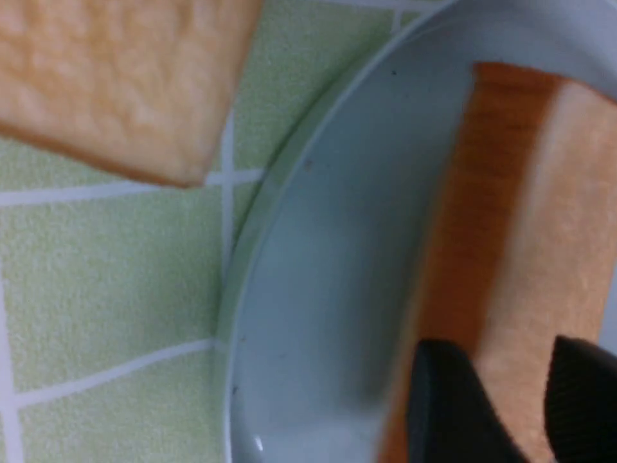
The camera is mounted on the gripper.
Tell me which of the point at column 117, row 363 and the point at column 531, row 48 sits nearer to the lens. the point at column 117, row 363
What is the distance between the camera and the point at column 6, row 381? 4.3 inches
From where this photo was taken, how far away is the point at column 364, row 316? 6.7 inches
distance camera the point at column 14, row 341 4.3 inches
